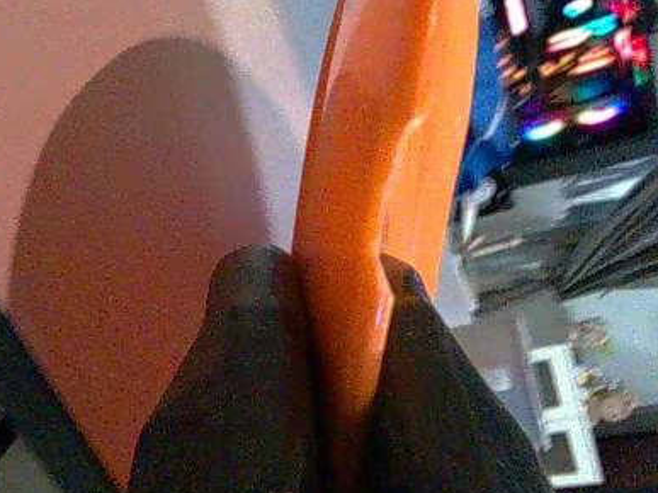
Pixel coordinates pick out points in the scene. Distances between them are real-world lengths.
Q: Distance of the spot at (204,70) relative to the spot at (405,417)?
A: Approximately 6.5 in
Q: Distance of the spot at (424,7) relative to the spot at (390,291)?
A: Approximately 1.1 in
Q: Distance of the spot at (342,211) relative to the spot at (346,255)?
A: Approximately 0.2 in
